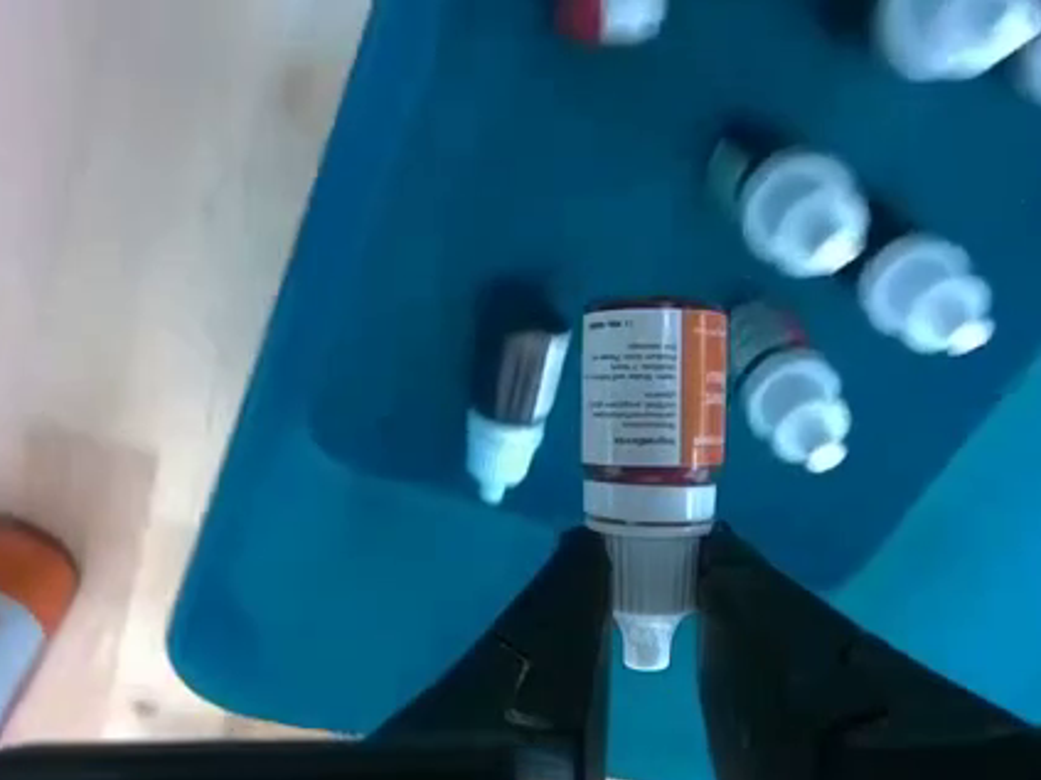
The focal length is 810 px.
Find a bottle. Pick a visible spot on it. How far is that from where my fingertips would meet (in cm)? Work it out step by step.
Where the fingertips would meet: pixel (664, 578), depth ≈ 10.9 cm
Bottle: pixel (655, 343), depth ≈ 9.7 cm
Forward = object depth - fingertip depth = 9.7 - 10.9 = -1.2 cm
Right of the fingertips ≈ -0.2 cm
Down from the fingertips ≈ -3.0 cm
Total distance = √(forward² + right² + down²) = √((-1.2)² + (-0.2)² + (-3.0)²) = 3.2 cm
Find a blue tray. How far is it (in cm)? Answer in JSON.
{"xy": [520, 146], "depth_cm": 16.0}
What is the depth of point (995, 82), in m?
0.165
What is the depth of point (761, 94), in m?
0.161
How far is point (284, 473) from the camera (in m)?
0.196
